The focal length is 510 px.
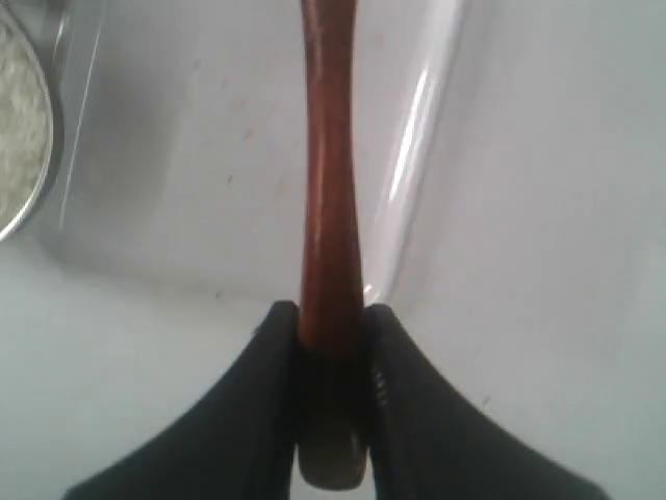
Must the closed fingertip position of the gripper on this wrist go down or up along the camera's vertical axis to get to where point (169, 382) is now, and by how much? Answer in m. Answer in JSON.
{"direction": "down", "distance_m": 0.057}

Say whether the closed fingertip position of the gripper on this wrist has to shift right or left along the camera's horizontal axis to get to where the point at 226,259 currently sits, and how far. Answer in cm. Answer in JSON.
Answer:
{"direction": "left", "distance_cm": 5.9}

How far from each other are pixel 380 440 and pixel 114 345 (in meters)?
0.235

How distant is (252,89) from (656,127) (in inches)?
10.48

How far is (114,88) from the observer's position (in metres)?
0.270

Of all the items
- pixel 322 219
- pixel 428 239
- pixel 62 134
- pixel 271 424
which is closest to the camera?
pixel 271 424

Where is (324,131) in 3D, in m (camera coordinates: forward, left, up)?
(0.103, 0.002, 0.019)

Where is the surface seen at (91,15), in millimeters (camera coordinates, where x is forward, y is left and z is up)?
(265, 123, 108)

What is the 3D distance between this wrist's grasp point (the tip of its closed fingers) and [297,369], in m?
0.022

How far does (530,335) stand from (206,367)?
20.6cm

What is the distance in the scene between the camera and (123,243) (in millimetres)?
278

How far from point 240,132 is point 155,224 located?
6.8 cm

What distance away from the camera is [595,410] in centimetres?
35.3

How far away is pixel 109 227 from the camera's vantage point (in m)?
0.276

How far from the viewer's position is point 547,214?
1.088ft

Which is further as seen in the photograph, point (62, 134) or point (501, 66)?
point (501, 66)

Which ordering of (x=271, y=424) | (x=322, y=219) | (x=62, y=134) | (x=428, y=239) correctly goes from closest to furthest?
(x=271, y=424), (x=322, y=219), (x=62, y=134), (x=428, y=239)

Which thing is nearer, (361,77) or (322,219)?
(322,219)

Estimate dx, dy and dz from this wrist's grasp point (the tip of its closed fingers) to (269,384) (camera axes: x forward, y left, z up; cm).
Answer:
(-3.6, 1.0, 0.6)

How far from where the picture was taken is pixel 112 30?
268 millimetres

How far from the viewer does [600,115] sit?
0.335 m

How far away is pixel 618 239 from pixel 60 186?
13.38 inches

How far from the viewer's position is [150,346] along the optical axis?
11.31 inches

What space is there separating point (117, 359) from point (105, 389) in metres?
0.018

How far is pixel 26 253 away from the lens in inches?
10.65

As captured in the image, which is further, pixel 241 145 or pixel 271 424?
pixel 241 145

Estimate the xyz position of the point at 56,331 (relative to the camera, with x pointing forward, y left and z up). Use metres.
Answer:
(0.277, 0.147, -0.057)
